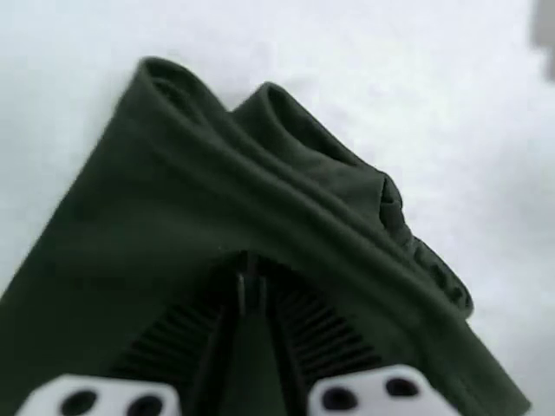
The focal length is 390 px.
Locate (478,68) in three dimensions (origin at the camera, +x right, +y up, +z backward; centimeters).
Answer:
(7.6, 5.3, -14.8)

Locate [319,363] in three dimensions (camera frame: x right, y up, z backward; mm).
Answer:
(9, -33, -84)

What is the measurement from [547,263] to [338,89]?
115 mm

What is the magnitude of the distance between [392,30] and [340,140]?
0.145ft

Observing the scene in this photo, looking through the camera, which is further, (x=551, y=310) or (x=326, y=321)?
(x=551, y=310)

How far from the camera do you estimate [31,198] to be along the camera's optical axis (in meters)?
0.172

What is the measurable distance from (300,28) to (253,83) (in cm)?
2.7

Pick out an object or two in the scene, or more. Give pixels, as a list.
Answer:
- dark shirt (173, 200)

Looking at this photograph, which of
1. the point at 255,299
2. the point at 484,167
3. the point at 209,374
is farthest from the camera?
the point at 484,167

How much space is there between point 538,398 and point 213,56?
0.697ft

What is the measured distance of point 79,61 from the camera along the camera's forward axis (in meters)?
0.156

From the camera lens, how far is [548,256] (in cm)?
16.6

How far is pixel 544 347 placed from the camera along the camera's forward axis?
0.177m

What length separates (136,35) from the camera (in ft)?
0.499

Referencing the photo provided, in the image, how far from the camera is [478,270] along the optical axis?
169 mm

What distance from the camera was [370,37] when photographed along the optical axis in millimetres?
148

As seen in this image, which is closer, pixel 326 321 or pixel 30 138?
pixel 326 321

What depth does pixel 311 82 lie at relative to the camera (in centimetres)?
15.3
